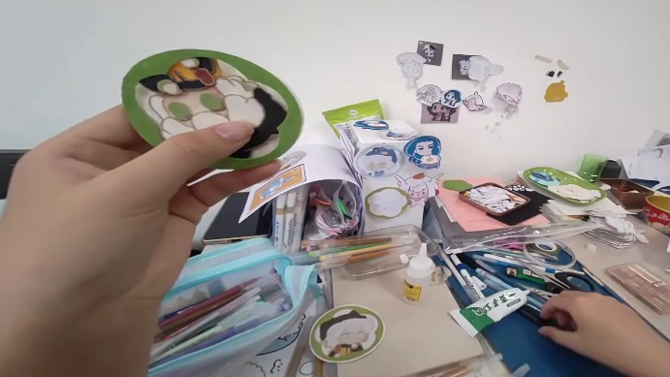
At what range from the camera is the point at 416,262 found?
338 mm

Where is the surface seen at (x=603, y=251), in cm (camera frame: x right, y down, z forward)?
(43.5, 15.1, 41.4)

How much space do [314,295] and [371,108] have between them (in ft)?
1.267

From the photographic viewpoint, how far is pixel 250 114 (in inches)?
6.24

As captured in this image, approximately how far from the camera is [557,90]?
0.539 m

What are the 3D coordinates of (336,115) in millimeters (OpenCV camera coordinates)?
(4, -172, 563)

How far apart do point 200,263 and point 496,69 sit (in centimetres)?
60.3

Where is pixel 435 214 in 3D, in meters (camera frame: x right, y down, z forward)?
(0.160, 0.059, 0.491)

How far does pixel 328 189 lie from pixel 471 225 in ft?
0.813

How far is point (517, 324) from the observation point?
0.330m

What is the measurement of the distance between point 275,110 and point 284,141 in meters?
0.020

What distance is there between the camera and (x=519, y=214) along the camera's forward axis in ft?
1.451

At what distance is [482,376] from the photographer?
0.286 meters

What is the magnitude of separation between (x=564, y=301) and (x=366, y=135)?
0.363 m

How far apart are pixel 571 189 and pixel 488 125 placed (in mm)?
256

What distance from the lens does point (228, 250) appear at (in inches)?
15.22

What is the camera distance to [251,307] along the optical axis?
36.2 cm

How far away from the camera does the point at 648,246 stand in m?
0.411
